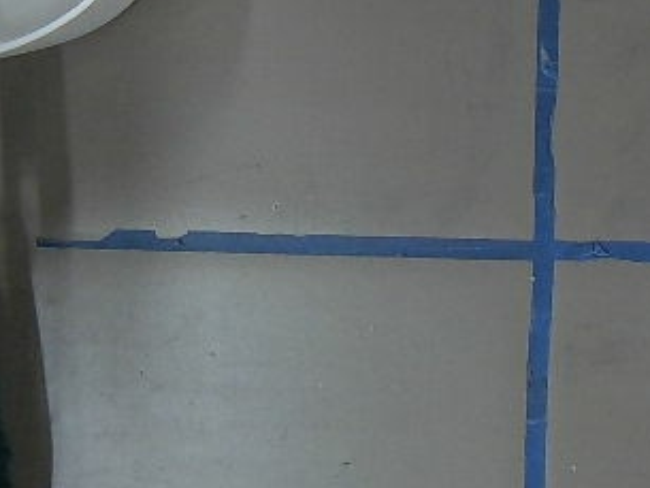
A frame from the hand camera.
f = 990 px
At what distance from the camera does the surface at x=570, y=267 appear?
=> 46.5 centimetres.
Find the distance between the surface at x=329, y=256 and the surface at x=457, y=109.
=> 9.4 centimetres.
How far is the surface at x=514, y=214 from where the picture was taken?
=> 46.7 centimetres.
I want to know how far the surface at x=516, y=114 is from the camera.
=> 46.2 centimetres.
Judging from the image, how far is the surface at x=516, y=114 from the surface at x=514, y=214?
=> 4.8 centimetres.
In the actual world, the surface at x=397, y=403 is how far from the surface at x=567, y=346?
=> 8.8 centimetres.
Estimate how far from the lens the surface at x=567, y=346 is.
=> 46.9 centimetres.
